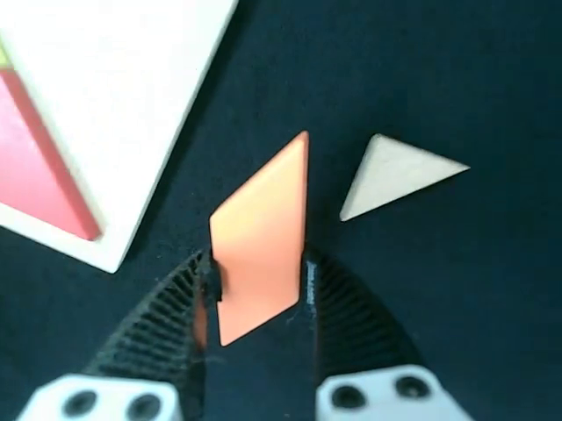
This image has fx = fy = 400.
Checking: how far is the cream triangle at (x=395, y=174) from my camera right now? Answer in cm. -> Somewhere near 15.1 centimeters.
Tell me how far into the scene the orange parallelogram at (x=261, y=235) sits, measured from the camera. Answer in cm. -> That's 12.1 centimeters.
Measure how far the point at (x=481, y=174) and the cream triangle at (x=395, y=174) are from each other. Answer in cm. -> The distance is about 3.7 centimeters.
